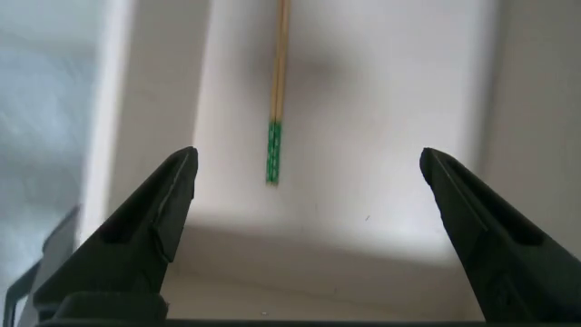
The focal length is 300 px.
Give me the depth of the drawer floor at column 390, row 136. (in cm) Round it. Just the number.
34
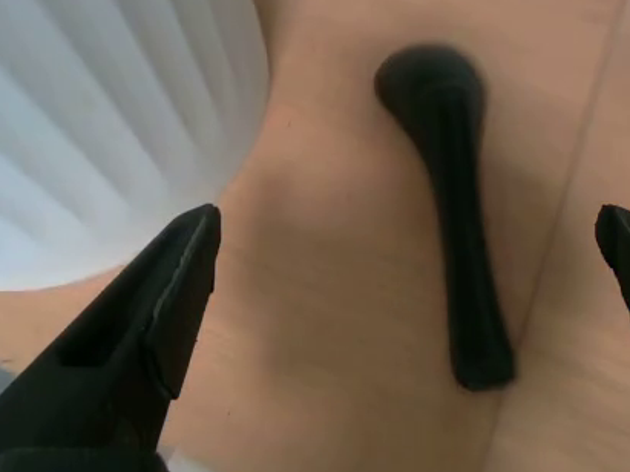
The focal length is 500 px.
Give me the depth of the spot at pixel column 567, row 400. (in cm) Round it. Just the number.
16
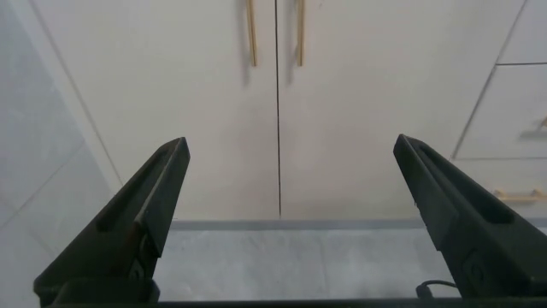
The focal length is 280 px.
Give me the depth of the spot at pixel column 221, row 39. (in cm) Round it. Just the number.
48
